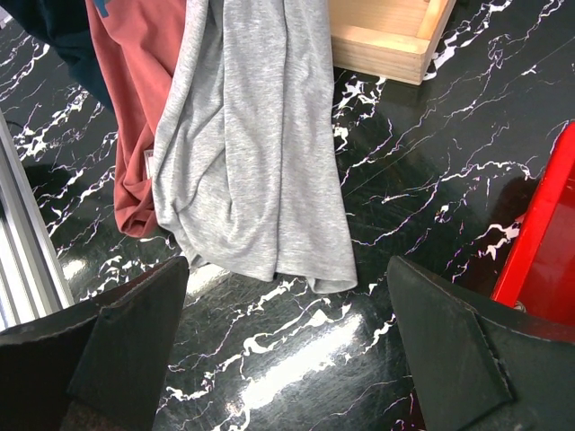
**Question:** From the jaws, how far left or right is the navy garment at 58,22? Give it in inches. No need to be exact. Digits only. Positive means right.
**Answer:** -10

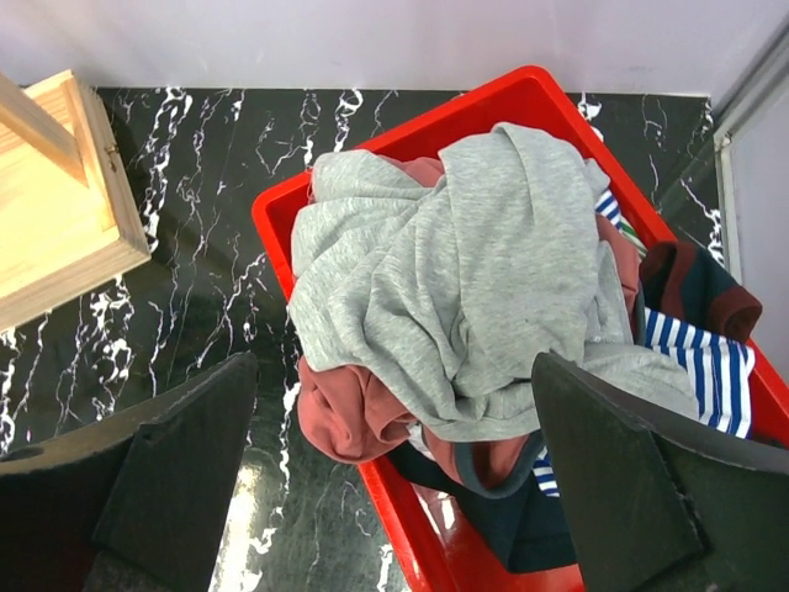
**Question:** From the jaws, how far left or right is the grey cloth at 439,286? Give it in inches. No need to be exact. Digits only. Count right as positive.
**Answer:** 1

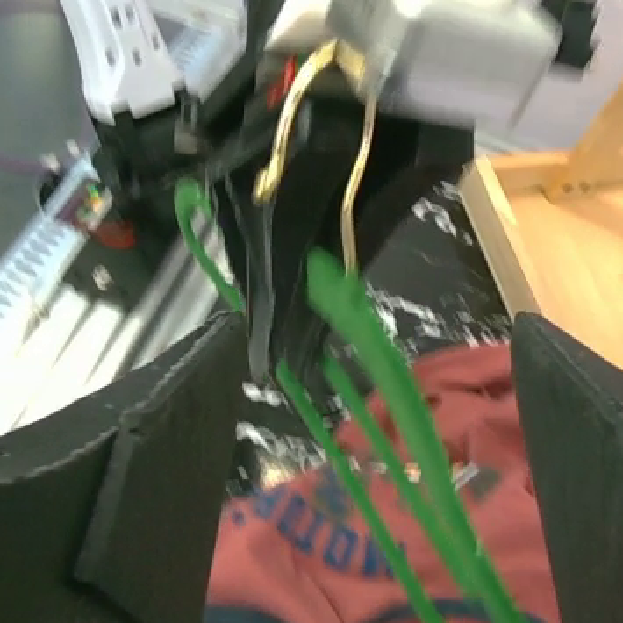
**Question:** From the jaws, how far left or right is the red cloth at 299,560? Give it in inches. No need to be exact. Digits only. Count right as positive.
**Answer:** -2

